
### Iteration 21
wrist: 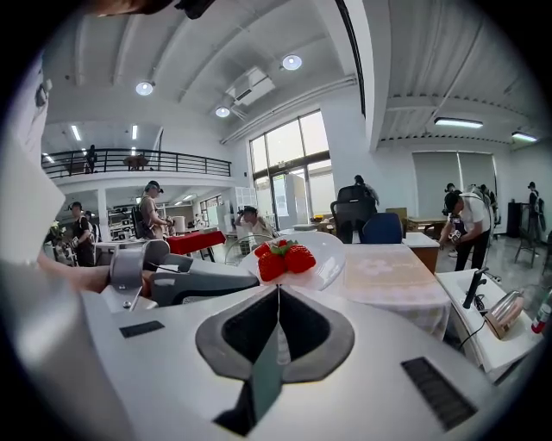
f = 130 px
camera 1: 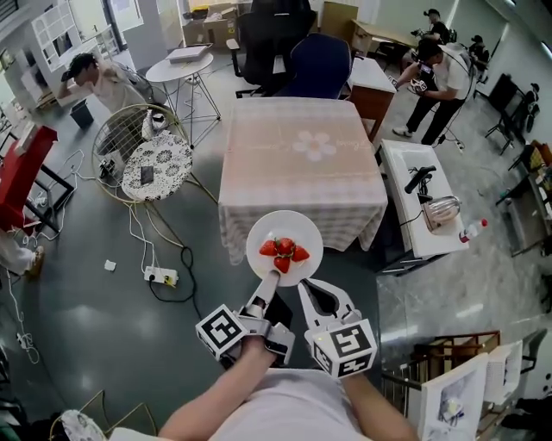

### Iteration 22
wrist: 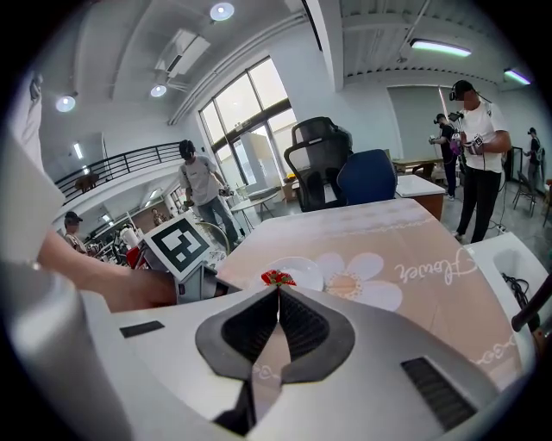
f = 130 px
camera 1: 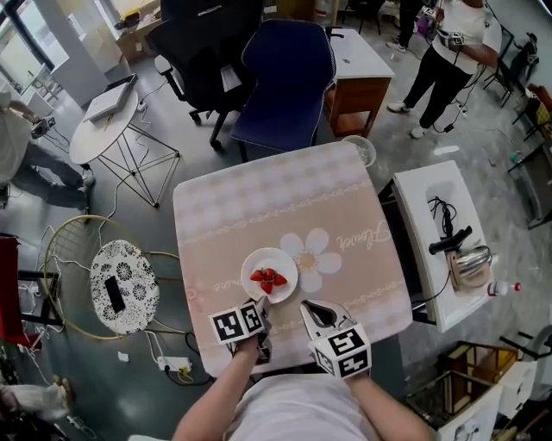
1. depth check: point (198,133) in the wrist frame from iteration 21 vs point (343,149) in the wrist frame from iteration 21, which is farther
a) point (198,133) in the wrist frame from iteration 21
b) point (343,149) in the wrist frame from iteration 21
a)
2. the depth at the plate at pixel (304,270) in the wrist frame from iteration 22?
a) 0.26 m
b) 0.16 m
a)
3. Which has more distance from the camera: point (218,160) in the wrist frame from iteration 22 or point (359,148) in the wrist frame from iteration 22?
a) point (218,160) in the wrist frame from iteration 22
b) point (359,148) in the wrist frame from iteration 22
a)
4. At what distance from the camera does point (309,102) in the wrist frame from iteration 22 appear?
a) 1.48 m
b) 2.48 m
b)
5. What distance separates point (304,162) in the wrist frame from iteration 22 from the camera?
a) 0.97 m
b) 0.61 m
a)
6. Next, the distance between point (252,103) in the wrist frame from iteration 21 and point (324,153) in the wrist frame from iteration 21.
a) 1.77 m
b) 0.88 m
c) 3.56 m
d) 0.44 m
c)
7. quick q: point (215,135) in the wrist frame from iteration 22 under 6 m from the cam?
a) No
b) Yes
b)
